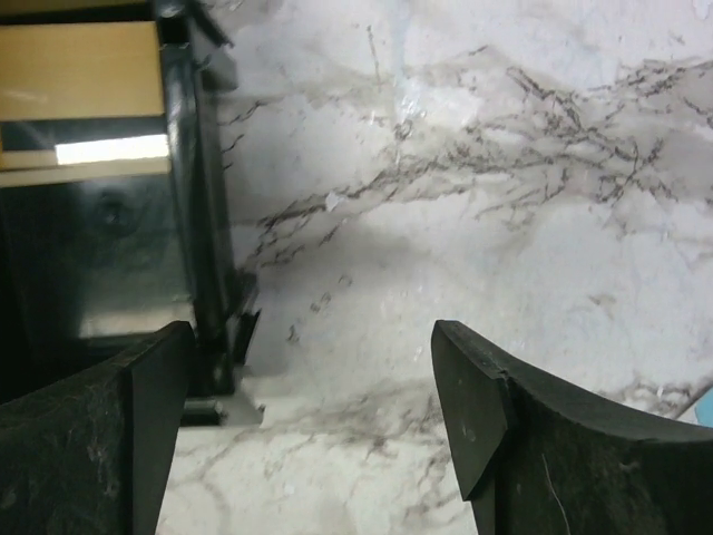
<question>Is point (664, 224) farther from the camera than point (539, 399), or is it the other way around?</question>
<answer>Point (664, 224).</answer>
<question>More than 500 millimeters between the camera and point (694, 363)?</question>
<answer>No.</answer>
<question>From the camera, how far is point (124, 399)?</question>
<answer>About 96 millimeters.</answer>
<question>Point (541, 365) is less than 100 millimeters from camera, true?</question>
<answer>No.</answer>
<question>how far away is point (510, 178) from the camera in this shot</question>
<answer>About 219 millimeters.</answer>
<question>From where this photo was taken, how far away is point (261, 250)?</question>
<answer>About 218 millimeters.</answer>
